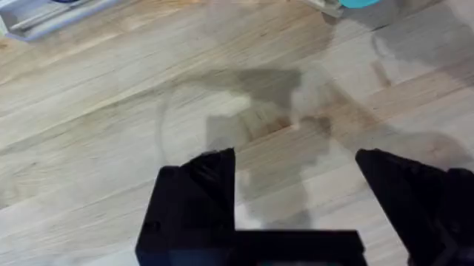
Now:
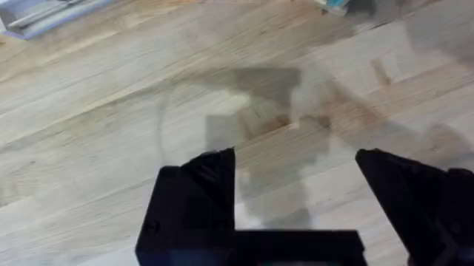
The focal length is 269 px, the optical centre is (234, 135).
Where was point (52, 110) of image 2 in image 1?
[54, 112]
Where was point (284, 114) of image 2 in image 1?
[285, 115]
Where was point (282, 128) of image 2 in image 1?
[283, 130]
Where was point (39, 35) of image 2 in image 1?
[41, 37]
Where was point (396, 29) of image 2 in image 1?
[396, 31]
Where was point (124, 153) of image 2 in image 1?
[125, 154]
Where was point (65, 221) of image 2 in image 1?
[66, 222]
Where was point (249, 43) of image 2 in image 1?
[249, 45]
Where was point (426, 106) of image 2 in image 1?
[426, 107]
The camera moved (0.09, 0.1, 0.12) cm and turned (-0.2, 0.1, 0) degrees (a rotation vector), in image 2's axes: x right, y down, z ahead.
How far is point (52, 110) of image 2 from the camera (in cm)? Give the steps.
Same point in image 1: (54, 112)
Lens distortion: small
Without the rotation = (54, 112) rotated by (0.2, -0.1, 0) degrees = (53, 111)
Disparity in x = 53 − 52 = 1 px, too small to triangulate
Estimated depth ≈ 43.1 cm
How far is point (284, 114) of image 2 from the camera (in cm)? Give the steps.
Same point in image 1: (285, 115)
Lens distortion: small
Without the rotation = (285, 115) rotated by (0.2, -0.1, 0) degrees = (285, 114)
Disparity in x = 285 − 284 = 1 px, too small to triangulate
Estimated depth ≈ 42.6 cm
